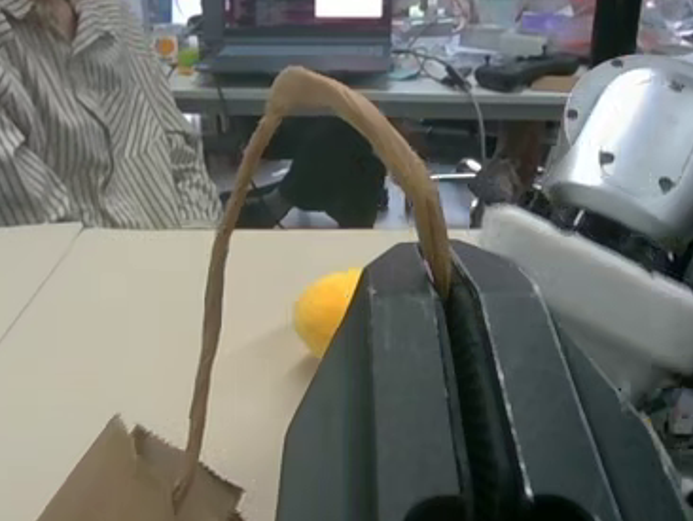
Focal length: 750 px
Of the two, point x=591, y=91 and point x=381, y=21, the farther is point x=381, y=21.
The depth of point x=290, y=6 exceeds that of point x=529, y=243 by 44.9 inches.
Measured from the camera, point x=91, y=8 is 38.8 inches away.
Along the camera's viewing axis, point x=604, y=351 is 8.0 inches out.
